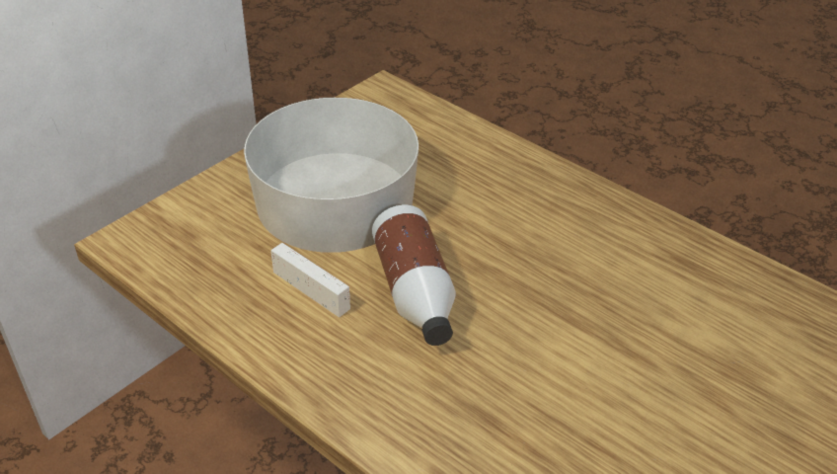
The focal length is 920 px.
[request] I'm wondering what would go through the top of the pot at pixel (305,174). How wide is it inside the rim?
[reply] 0.205 m
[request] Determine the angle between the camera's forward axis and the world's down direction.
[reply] 49°
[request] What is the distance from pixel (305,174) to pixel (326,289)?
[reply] 0.248 m
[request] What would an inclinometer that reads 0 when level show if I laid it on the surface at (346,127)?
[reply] 86°
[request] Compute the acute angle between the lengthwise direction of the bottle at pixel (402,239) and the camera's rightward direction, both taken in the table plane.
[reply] 76°
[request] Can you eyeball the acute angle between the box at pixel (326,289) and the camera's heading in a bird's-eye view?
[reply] 50°
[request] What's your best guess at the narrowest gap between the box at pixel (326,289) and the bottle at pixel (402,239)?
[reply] 0.043 m
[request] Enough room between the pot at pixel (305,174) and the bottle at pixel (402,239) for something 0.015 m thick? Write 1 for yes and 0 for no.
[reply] 0
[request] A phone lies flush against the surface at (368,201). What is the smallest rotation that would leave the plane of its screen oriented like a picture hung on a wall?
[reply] 3°
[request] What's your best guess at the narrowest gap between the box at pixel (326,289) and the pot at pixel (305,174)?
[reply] 0.030 m
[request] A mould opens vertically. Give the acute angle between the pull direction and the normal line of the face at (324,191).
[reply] 0°
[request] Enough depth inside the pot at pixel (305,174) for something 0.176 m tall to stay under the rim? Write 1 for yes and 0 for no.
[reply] 0
